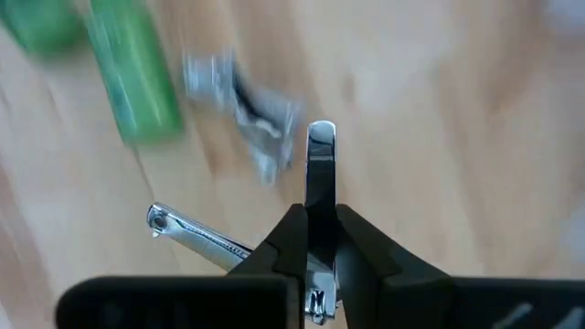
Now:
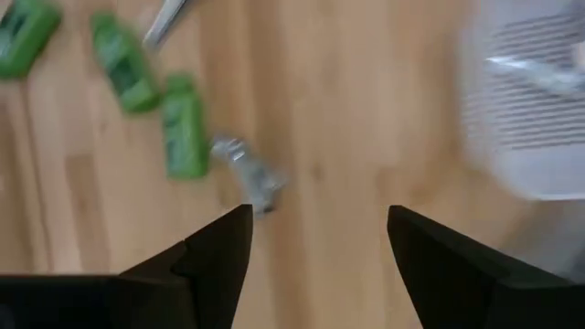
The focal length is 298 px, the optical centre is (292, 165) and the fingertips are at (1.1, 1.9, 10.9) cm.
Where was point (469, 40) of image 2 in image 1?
out of view
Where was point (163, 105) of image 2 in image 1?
[90, 34]
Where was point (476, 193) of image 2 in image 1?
[578, 71]
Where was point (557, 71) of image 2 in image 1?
out of view
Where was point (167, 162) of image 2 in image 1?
[118, 121]
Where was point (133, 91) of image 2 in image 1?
[31, 17]
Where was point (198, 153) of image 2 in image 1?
[164, 92]
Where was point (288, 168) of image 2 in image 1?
[302, 93]
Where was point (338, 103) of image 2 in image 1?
out of view
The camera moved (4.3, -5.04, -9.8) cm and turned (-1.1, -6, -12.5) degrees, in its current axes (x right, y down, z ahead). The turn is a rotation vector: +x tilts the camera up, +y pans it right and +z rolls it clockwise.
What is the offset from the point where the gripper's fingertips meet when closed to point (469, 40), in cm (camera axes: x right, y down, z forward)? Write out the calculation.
Match in image 1: out of view, so can't triangulate
Depth by eye ≈ 24.8 cm
Right of the camera ≈ 14.9 cm
Down from the camera ≈ -10.6 cm
From the fingertips = (right, down, depth) - fingertips = (14.9, -10.6, 24.8) - (1.1, 1.9, 10.9) = (13.8, -12.5, 13.9) cm
Between the fingers? no
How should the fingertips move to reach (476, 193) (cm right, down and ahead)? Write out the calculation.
Match in image 1: (578, 71)
Lens distortion: small
Corrected for the turn = (578, 71) rotated by (1.1, 6, 12.5) degrees = (663, 129)
Disparity in x = 663 - 476 = 187 px
Pixels from centre = 663 - 292 = 371 px
Depth = (focal length × move right - pixels from centre × move ahead) / disparity = (298 × 4.3 - 371 × (-9.8)) / 187 = (1281.4 - (-3635.8)) / 187 = 4917.2 / 187 = 26.3 cm
Right of the camera ≈ 16.4 cm
Down from the camera ≈ 2.5 cm
From the fingertips = (right, down, depth) - fingertips = (16.4, 2.5, 26.3) - (1.1, 1.9, 10.9) = (15.3, 0.6, 15.4) cm
Between the fingers? no
